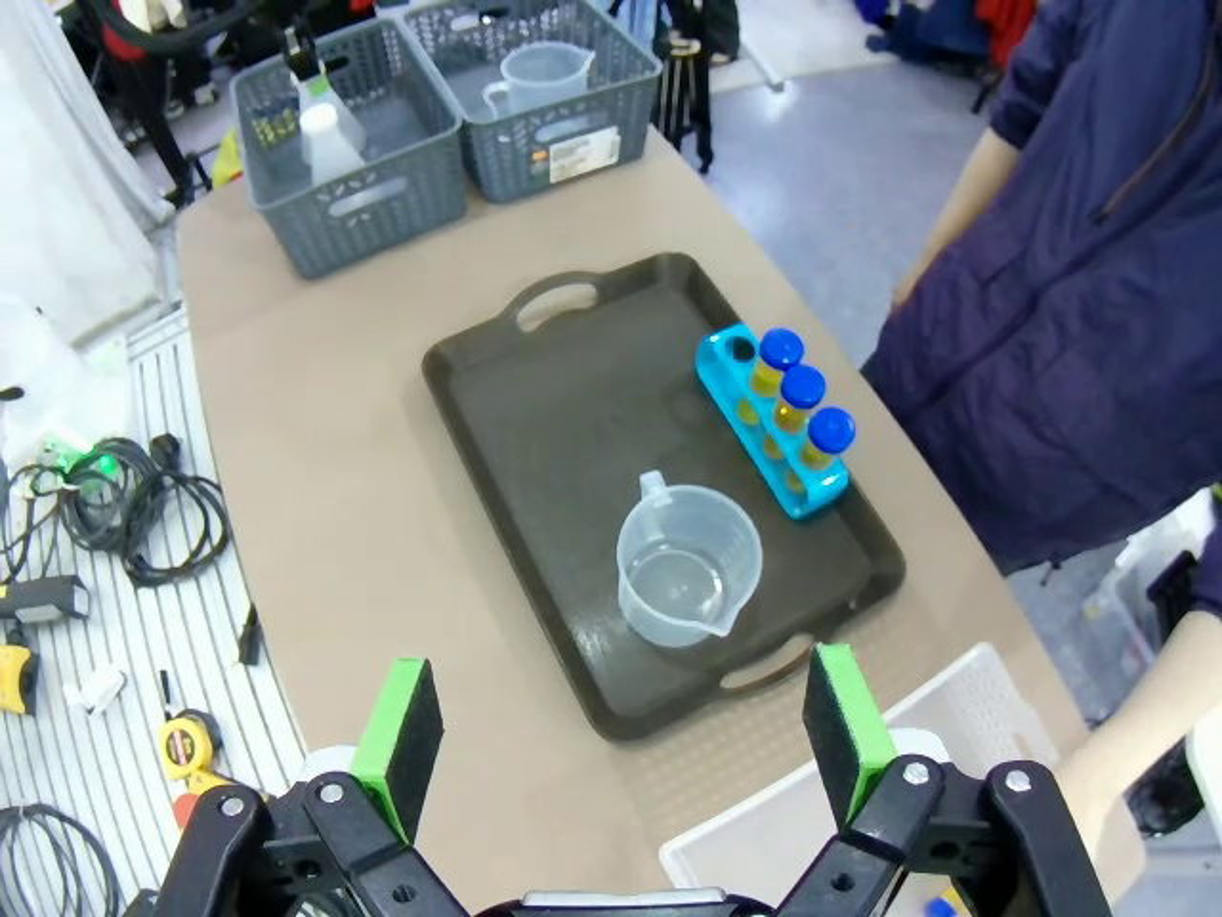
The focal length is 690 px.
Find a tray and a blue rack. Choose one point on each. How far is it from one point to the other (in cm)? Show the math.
Tray: at (562, 409), depth ≈ 61.7 cm
Blue rack: at (728, 352), depth ≈ 58.7 cm
Offset across the image ≈ 15.2 cm
Depth offset = 61.7 − 58.7 = 3.0 cm
Distance = √(offset across the image² + depth offset²) = √(15.2² + 3.0²) = 15.5 cm
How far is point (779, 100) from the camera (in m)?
2.214
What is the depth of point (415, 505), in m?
0.583
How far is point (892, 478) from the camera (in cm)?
59.5
